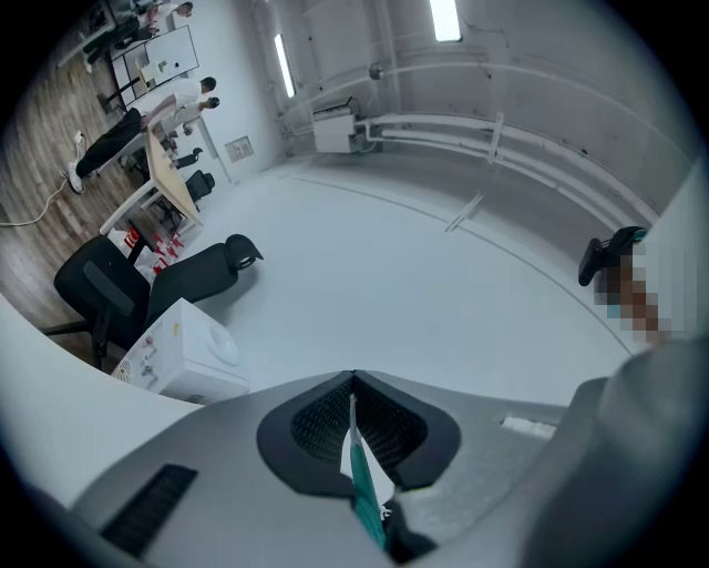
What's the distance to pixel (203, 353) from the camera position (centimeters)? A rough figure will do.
38 centimeters
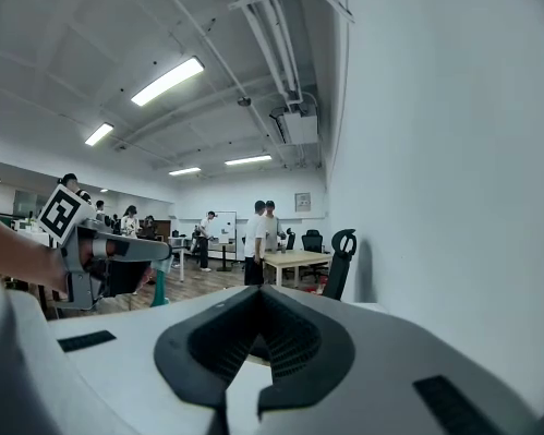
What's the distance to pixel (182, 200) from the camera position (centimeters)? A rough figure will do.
579 centimeters
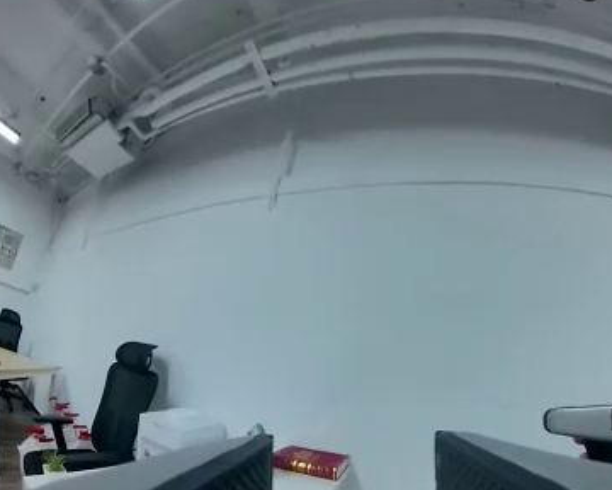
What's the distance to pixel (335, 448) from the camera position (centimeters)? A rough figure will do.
87 centimeters
